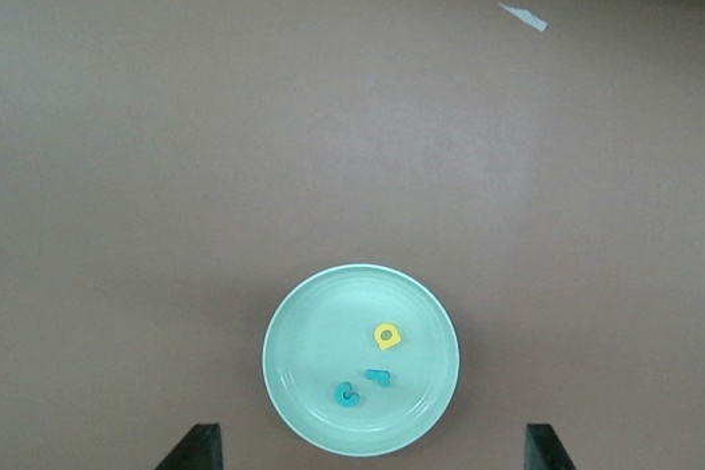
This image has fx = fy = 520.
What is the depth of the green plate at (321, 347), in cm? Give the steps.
Real span ≈ 19.7 cm
Edges: (262, 360), (458, 360)
Span in the image = 458 − 262 = 196 px
Depth = focal length × real span / span in the image = 520 × 19.7 / 196 = 52.3 cm
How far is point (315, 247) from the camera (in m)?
0.538
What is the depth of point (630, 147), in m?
0.538
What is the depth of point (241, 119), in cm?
53.0
